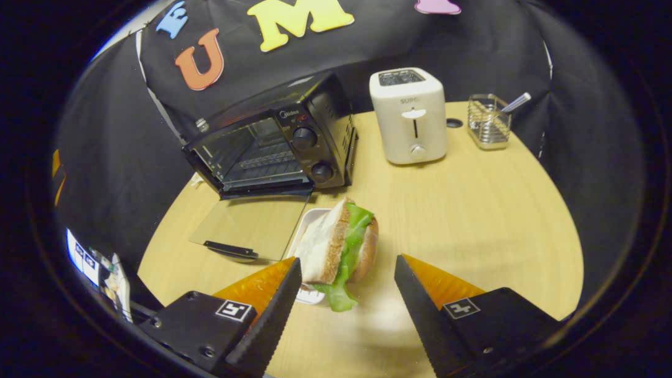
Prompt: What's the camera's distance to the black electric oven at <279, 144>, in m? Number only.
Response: 0.460

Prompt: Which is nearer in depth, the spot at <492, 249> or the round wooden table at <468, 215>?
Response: spot at <492, 249>

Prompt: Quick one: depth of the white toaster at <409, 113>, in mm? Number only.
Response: 256

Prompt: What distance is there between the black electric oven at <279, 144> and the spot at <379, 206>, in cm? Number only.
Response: 30.1

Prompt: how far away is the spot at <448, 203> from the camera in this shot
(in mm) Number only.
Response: 262

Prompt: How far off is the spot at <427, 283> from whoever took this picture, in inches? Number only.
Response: 3.8

